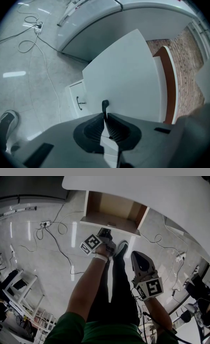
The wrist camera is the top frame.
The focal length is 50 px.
Prompt: Camera-wise, the point at 83,102 or the point at 90,51, which is closer?
Response: The point at 83,102

Prompt: does the point at 62,97 sit further than 20cm away from the lens
Response: Yes

Prompt: Determine whether the point at 72,78 is positioned at a distance of less than 30cm from the camera.
Response: No

Prompt: Need depth of the point at 69,61 from the camera. Answer in cm.
Response: 54.1cm

Prompt: Depth estimate for the point at 60,80, please. Answer in cm.
Response: 41.4cm

Prompt: Is the point at 79,93 less than 60cm away from where the picture was taken?
Response: Yes

Prompt: Any idea how far the point at 60,80 is from the point at 79,93 (cm)?
Response: 26.0cm

